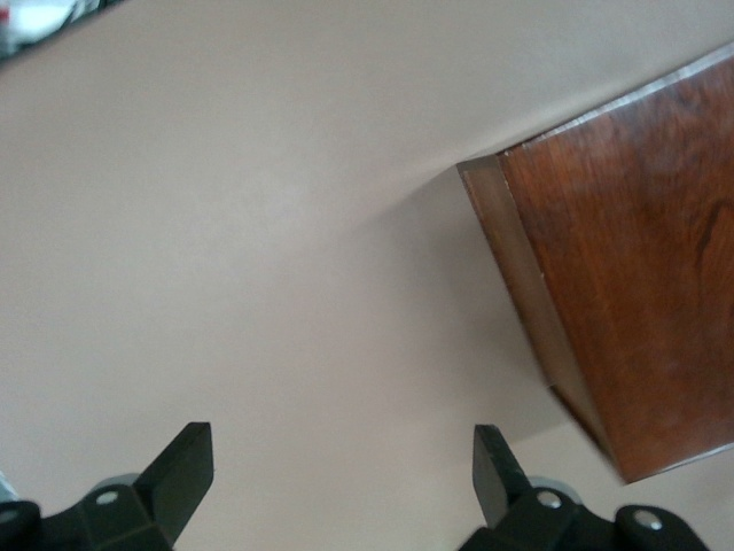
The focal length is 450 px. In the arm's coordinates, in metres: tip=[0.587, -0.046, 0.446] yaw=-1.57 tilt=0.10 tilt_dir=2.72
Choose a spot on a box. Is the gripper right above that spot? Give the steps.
Box: at (641, 277)
Going straight down, the gripper lands at: (377, 266)
Error right in the picture ~ 0.238 m
Error up in the picture ~ 0.019 m, after correcting for the viewing angle (in raw pixels, the point is below the landing spot)
Picture right, in the arm's axes = (cos(yaw), sin(yaw)) = (cos(-1.57), sin(-1.57)) = (0.001, -1.000)
Picture up, in the arm's axes = (-sin(yaw), cos(yaw)) = (1.000, 0.001)
Move = error right * picture right + error up * picture up = 0.238 * (0.001, -1.000) + 0.019 * (1.000, 0.001) = (0.019, -0.238) m
New position = tip + move = (0.587, -0.046) + (0.019, -0.238) = (0.606, -0.284) m
Distance to move = sqrt(0.019**2 + (-0.238)**2) = 0.239 m
Lined up (within 0.02 m)? 0.239 >= 0.02, so no
